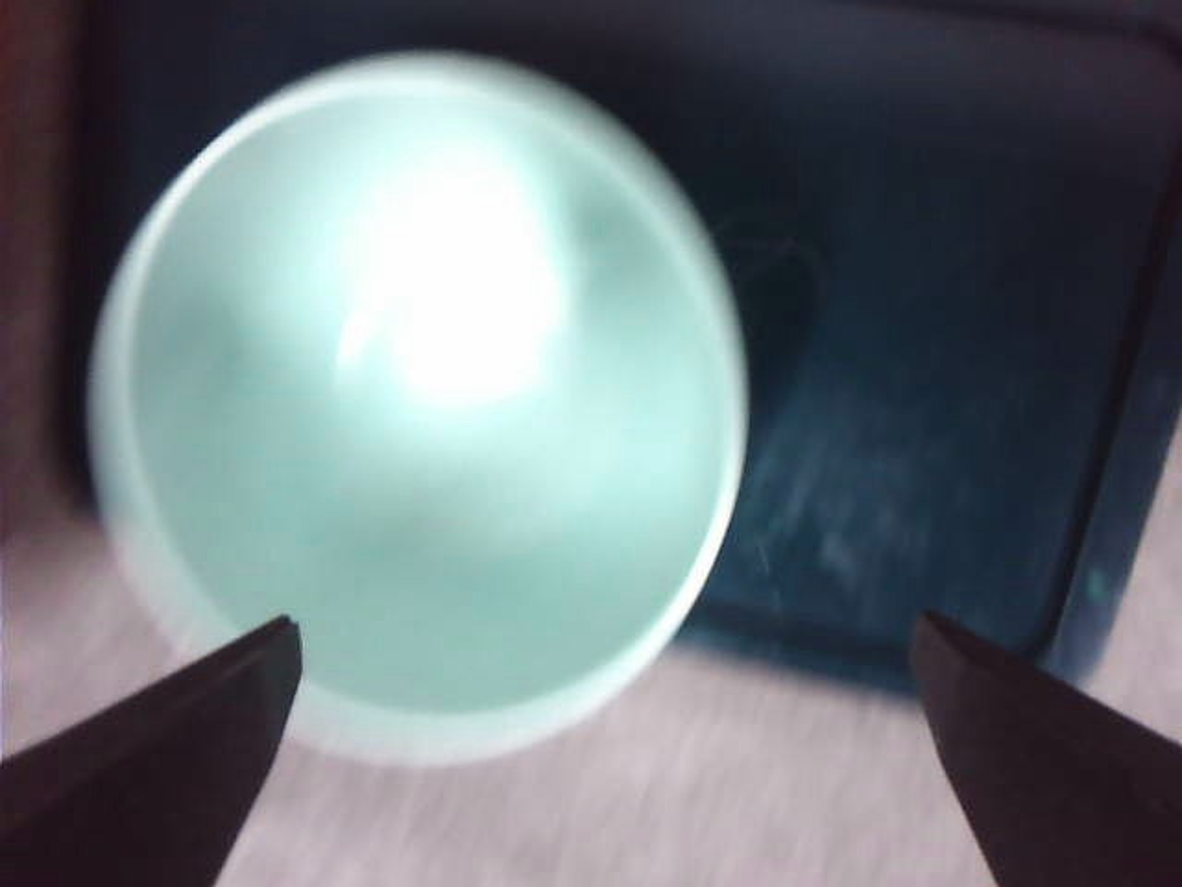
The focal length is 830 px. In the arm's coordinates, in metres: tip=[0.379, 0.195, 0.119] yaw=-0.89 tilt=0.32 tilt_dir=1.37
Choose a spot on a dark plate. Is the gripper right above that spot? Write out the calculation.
Dark plate: at (924, 370)
Going straight down, the gripper lands at: (649, 573)
Error right in the image ≈ 0.055 m
Error up in the image ≈ 0.038 m
Image right, in the arm's axes = (cos(yaw), sin(yaw)) = (cos(-0.89), sin(-0.89)) = (0.629, -0.777)
Image up, in the arm's axes = (-sin(yaw), cos(yaw)) = (0.777, 0.629)
Move = error right * image right + error up * image up = 0.055 * (0.629, -0.777) + 0.038 * (0.777, 0.629) = (0.064, -0.019) m
New position = tip + move = (0.379, 0.195) + (0.064, -0.019) = (0.443, 0.176) m
Length of the move = sqrt(0.064^2 + (-0.019)^2) = 0.067 m
Lined up (within 0.02 m)? 0.067 >= 0.02, so no
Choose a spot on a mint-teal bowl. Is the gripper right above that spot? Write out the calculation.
Mint-teal bowl: at (416, 398)
Going straight down, the gripper lands at: (649, 573)
Error right in the image ≈ -0.061 m
Error up in the image ≈ 0.029 m
Image right, in the arm's axes = (cos(yaw), sin(yaw)) = (cos(-0.89), sin(-0.89)) = (0.629, -0.777)
Image up, in the arm's axes = (-sin(yaw), cos(yaw)) = (0.777, 0.629)
Move = error right * image right + error up * image up = -0.061 * (0.629, -0.777) + 0.029 * (0.777, 0.629) = (-0.016, 0.066) m
New position = tip + move = (0.379, 0.195) + (-0.016, 0.066) = (0.363, 0.261) m
Length of the move = sqrt((-0.016)^2 + 0.066^2) = 0.068 m
Lined up (within 0.02 m)? 0.068 >= 0.02, so no
